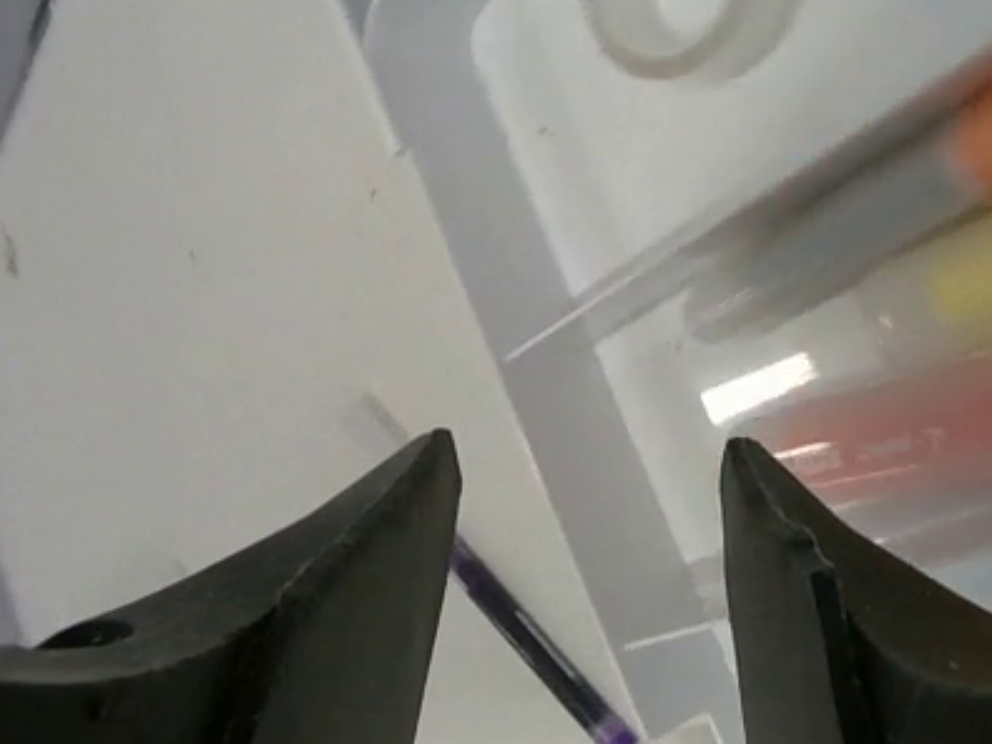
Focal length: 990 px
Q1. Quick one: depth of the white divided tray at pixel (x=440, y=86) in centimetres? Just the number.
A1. 28.0

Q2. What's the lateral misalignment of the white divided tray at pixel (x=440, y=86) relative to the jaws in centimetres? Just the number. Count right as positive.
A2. -4.8

